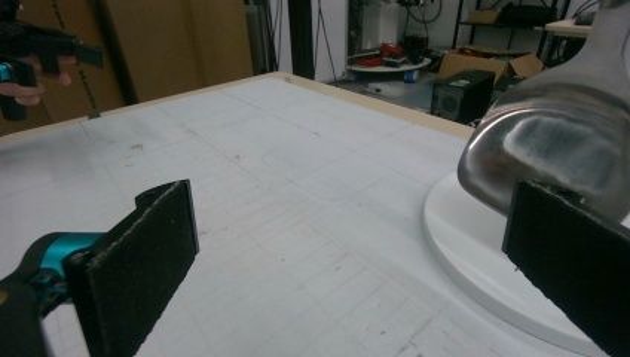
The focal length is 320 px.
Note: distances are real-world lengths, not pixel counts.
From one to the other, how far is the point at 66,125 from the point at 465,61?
2633mm

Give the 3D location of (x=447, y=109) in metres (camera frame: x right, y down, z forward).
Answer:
(0.693, -0.357, 1.678)

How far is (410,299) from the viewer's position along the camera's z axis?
223mm

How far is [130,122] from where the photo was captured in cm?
53.8

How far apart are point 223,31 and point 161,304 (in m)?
2.13

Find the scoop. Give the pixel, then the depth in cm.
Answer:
(551, 149), 18.0 cm

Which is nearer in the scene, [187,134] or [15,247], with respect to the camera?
[15,247]

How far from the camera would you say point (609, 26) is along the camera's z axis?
0.19 m

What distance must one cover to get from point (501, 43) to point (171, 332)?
3758 mm

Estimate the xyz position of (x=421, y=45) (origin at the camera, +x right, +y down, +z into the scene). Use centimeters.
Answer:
(106.4, -132.5, 321.9)

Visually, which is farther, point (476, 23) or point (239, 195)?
point (476, 23)

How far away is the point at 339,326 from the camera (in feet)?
0.69

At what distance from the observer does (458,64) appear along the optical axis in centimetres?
254.5

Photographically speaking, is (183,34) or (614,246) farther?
(183,34)

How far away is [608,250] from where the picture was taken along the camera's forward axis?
0.205ft

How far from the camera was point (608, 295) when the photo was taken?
63 mm

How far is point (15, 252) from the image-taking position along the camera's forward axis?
28.1cm

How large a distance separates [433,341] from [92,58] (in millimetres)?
486
